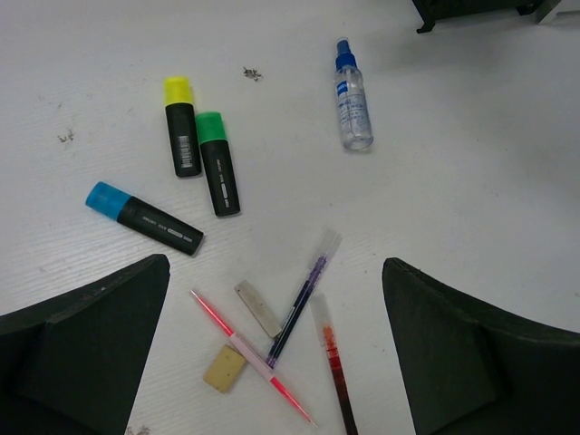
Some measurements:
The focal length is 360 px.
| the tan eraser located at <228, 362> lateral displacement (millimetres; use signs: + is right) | -42 |
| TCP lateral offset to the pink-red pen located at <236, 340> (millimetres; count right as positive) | -36 |
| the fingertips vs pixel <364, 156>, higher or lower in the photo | lower |
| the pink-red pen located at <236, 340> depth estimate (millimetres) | 295 |
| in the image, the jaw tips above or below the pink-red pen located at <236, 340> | above |
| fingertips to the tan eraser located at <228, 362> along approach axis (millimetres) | 13 |
